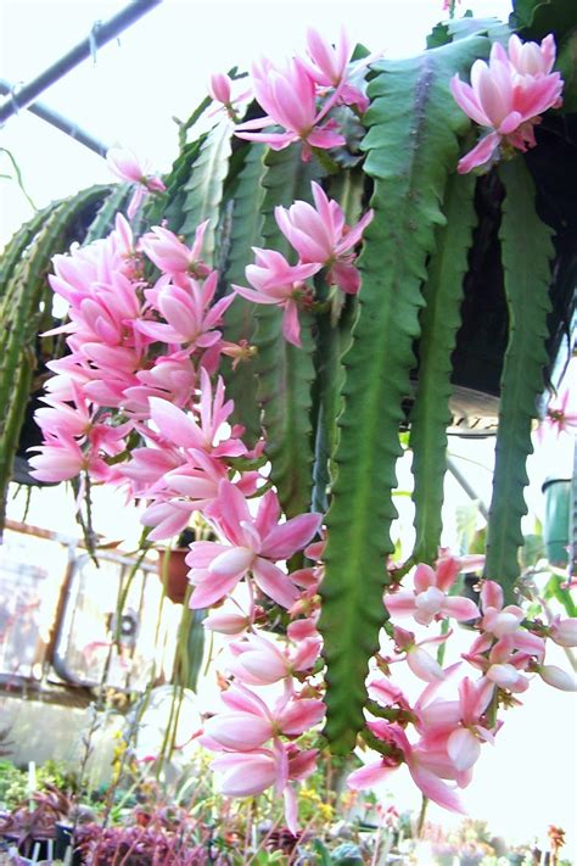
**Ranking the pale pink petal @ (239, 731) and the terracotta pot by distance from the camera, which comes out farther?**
The terracotta pot

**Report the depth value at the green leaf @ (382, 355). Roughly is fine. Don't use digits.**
Eighty centimetres

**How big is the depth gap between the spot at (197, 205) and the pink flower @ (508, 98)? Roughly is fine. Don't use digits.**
Twenty centimetres

